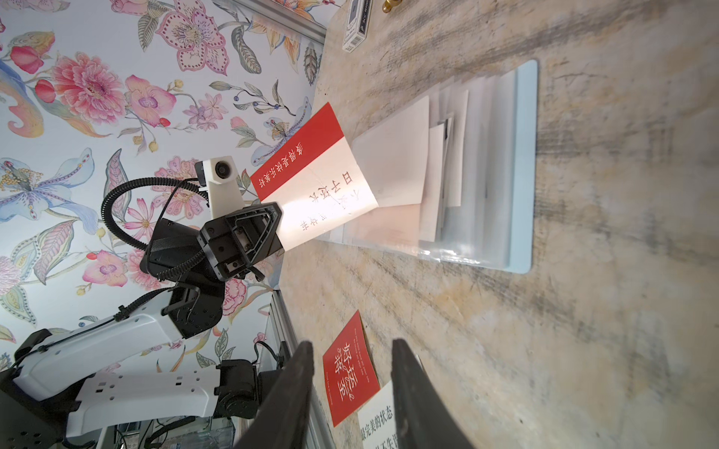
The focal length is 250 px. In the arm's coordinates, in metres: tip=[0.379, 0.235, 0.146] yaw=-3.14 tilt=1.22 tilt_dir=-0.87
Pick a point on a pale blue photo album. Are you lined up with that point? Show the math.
Pale blue photo album: pixel (522, 175)
Spot straight below the gripper: (540, 341)
Offset right in the image ≈ 0.013 m, ignoring height (the point only appears left of the landing spot because of the viewpoint)
Offset up in the image ≈ 0.102 m
Image right, in the arm's axes = (cos(yaw), sin(yaw)) = (cos(-3.14), sin(-3.14)) = (-1.000, -0.002)
Image up, in the arm's axes = (-sin(yaw), cos(yaw)) = (0.002, -1.000)
Move = offset right * image right + offset up * image up = 0.013 * (-1.000, -0.002) + 0.102 * (0.002, -1.000) = (-0.013, -0.102) m
Target = tip + move = (0.379, 0.235) + (-0.013, -0.102) = (0.366, 0.133) m
Distance to move = sqrt((-0.013)^2 + (-0.102)^2) = 0.103 m
Lined up (within 0.02 m)? 0.103 >= 0.02, so no
